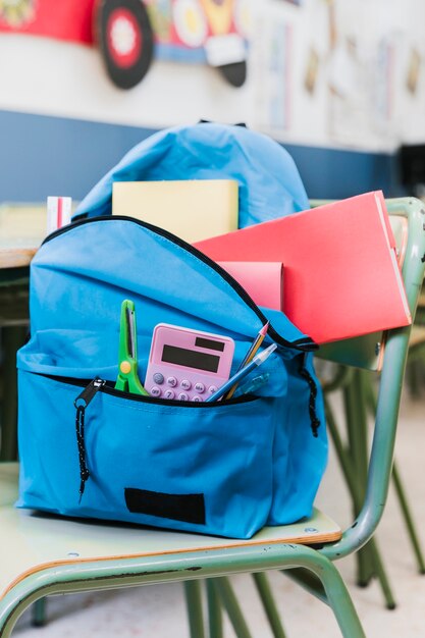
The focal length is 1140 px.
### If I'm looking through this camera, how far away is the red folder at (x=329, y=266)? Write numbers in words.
one hundred seventeen centimetres

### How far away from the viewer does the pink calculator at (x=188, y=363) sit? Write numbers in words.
one hundred seven centimetres

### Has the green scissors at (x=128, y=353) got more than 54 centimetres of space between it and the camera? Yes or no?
yes

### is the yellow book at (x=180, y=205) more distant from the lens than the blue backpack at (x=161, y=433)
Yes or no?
yes

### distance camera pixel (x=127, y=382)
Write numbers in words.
one hundred eight centimetres

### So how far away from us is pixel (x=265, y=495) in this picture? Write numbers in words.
one hundred eleven centimetres

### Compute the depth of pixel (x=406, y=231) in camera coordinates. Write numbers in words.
one hundred nineteen centimetres

